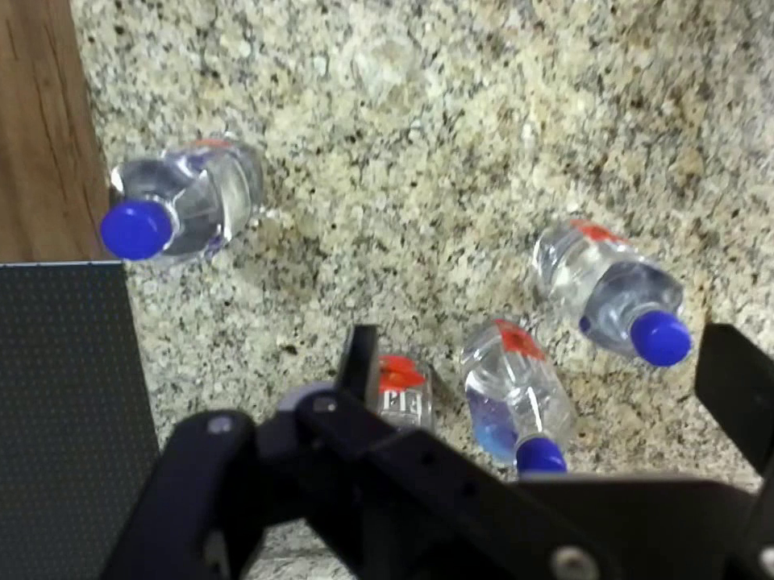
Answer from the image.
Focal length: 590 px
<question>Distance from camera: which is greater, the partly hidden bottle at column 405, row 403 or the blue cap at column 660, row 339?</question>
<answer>The partly hidden bottle</answer>
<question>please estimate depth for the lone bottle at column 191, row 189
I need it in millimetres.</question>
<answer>Approximately 332 millimetres</answer>
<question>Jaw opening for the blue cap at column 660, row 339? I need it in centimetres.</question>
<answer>Approximately 3.1 centimetres</answer>
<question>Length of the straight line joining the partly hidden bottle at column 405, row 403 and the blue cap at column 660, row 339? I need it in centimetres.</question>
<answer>Approximately 19.1 centimetres</answer>
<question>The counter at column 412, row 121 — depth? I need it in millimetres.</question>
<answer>Approximately 463 millimetres</answer>
